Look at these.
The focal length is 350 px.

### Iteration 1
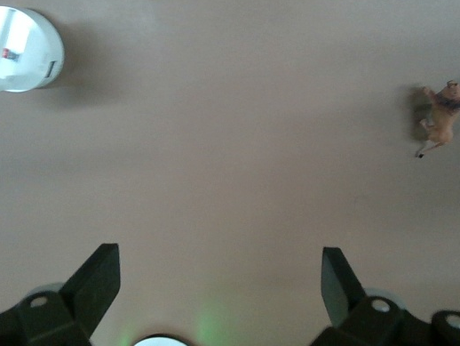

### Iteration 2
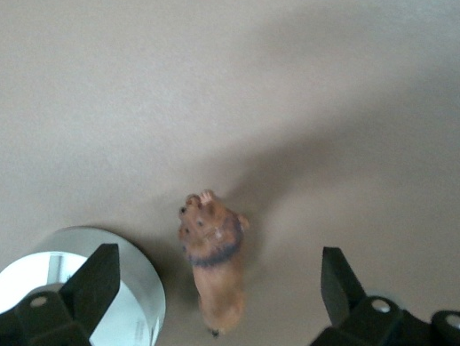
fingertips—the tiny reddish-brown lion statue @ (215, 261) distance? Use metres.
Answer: Approximately 0.019 m
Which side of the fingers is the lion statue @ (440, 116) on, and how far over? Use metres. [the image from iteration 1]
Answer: Right by 0.286 m
